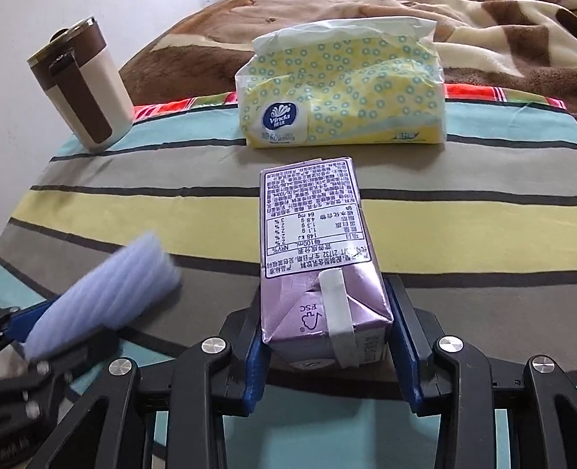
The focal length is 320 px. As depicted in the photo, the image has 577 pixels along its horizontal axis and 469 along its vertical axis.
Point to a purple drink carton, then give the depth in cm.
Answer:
(319, 255), 9.7 cm

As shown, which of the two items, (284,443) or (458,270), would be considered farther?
(458,270)

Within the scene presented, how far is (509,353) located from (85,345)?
0.20m

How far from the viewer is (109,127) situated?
10.09 inches

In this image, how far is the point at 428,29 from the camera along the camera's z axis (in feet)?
0.53

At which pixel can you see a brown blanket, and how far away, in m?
(566,17), 0.277 m

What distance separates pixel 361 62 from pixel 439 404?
0.617 ft

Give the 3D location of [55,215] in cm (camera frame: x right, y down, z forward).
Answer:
(-22.8, -1.2, 24.9)

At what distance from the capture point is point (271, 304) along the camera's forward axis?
9.3cm

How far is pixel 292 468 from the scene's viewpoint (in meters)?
0.10

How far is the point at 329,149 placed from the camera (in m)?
0.20

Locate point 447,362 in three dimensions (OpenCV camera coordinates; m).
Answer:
(0.039, 0.033, 0.069)

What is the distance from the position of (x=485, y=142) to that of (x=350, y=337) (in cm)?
16.5

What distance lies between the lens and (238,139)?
0.23 meters

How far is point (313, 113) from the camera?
187 mm

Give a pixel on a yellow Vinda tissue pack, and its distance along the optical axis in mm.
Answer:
[339, 96], 181 mm

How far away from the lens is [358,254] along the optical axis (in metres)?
0.09

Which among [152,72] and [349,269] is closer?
[349,269]

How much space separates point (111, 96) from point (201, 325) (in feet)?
0.79
